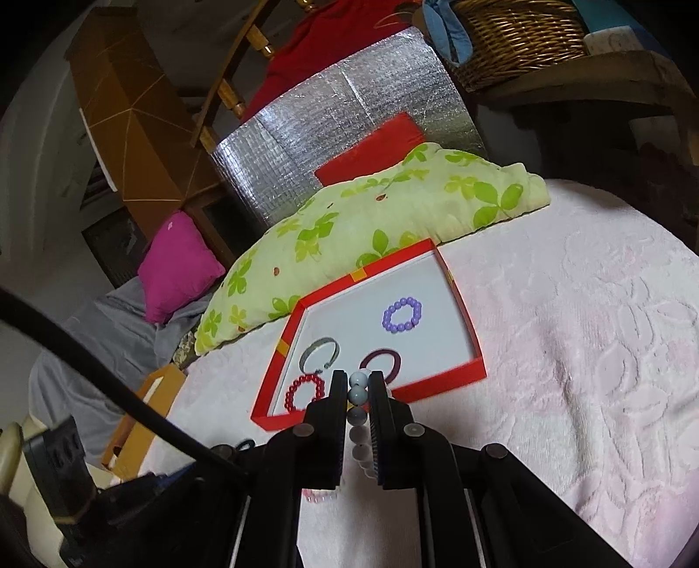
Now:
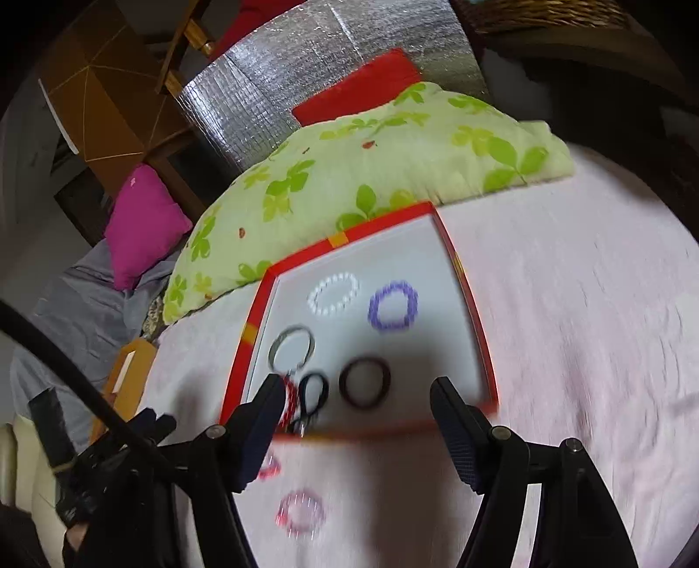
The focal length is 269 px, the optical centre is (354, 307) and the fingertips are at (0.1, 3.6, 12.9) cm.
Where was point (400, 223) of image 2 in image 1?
[408, 258]
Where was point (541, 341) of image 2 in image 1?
[521, 322]
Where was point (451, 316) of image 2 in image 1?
[447, 315]
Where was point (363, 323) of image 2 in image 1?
[378, 329]
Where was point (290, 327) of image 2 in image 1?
[318, 340]
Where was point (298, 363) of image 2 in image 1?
[325, 364]
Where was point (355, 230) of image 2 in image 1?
[372, 267]
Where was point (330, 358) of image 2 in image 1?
[352, 356]
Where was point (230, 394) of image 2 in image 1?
[262, 395]
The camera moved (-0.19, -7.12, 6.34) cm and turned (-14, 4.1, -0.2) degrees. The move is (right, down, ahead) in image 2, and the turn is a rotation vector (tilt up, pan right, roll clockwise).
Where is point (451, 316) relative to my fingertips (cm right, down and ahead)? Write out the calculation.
Match in image 1: (447, 315)
Lens distortion: small
Corrected for the turn = (447, 315) rotated by (14, -4.1, 0.2) degrees = (428, 249)
Shift in y = 249 - 316 = -67 px
Pixels from centre = 249 - 307 = -58 px
Depth = (focal length * move down - pixels from centre * move ahead) / shift = (269 * (-7.12) - (-58) * 6.34) / (-67) = (-1915.28 - (-367.72)) / (-67) = -1547.56 / (-67) = 23.1 cm
Right of the camera: about 8.8 cm
Down from the camera: about 0.8 cm
Offset = (right, down, depth) - fingertips = (8.8, 0.8, 23.1) - (0.1, 3.6, 12.9) = (8.7, -2.8, 10.2) cm
Is that point where the fingertips would close? no
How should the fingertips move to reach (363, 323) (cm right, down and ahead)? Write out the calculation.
Match in image 1: (378, 329)
Lens distortion: small
Corrected for the turn = (378, 329) rotated by (14, -4.1, 0.2) degrees = (359, 263)
Shift in y = 263 - 323 = -60 px
Pixels from centre = 263 - 307 = -44 px
Depth = (focal length * move down - pixels from centre * move ahead) / shift = (269 * (-7.12) - (-44) * 6.34) / (-60) = (-1915.28 - (-278.96)) / (-60) = -1636.32 / (-60) = 27.3 cm
Right of the camera = (x - centre x) * depth / focal length = (363 - 354) * 27.3 / 269 = 0.9 cm
Down from the camera = (y - centre y) * depth / focal length = (323 - 307) * 27.3 / 269 = 1.6 cm
Offset = (right, down, depth) - fingertips = (0.9, 1.6, 27.3) - (0.1, 3.6, 12.9) = (0.8, -2.0, 14.4) cm
Is that point where the fingertips would close? no
